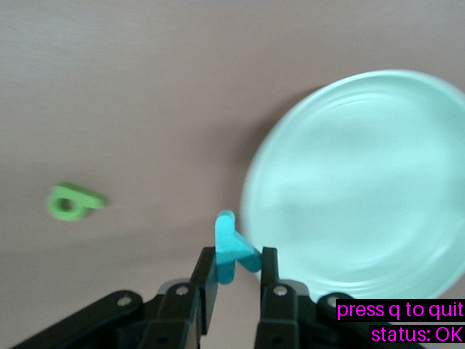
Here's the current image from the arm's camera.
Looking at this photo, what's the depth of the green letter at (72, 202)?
Approximately 22.7 cm.

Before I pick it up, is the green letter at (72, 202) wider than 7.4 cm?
No.

